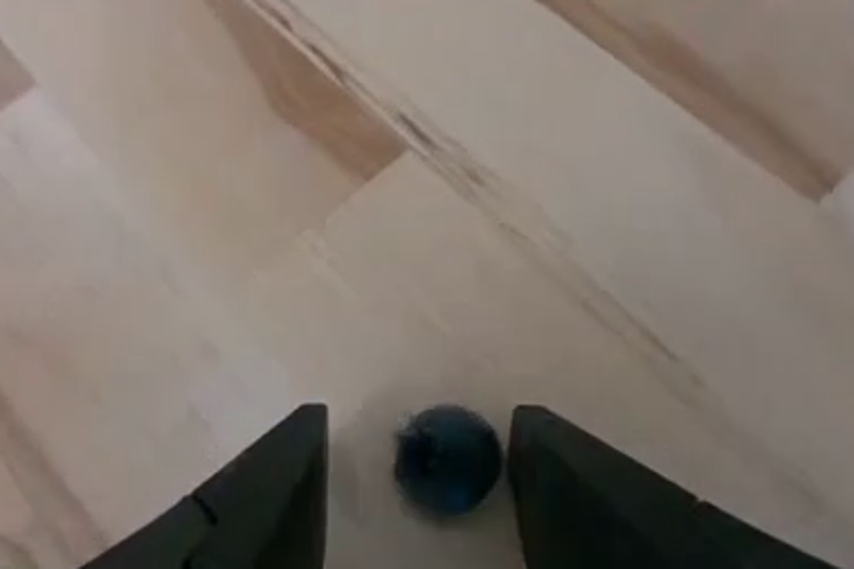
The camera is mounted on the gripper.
> Judging by the image, how wide do you think the tiny dark berry is (cm)? Answer in a sentence.
The true width of the tiny dark berry is 1.5cm.
> What's the distance from my viewpoint to the tiny dark berry (cm)? Answer in a sentence.
Relative to the camera, the tiny dark berry sits at a depth of 10.7cm.
